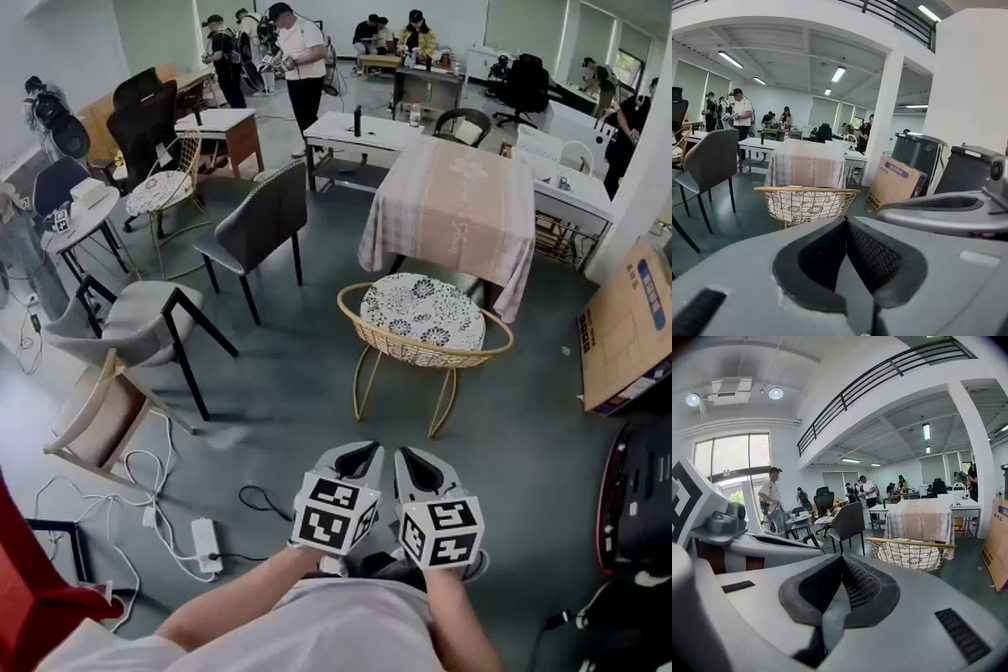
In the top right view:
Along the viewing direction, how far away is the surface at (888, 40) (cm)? 136.0 cm, roughly.
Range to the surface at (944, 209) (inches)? 2.9 in.
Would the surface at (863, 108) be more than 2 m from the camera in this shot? yes
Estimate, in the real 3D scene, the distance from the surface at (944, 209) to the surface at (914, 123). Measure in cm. I get 608.9 cm.
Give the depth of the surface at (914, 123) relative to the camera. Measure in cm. It's roughly 485.4 cm from the lens.
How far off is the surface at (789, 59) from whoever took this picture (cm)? Estimated at 267.4 cm.
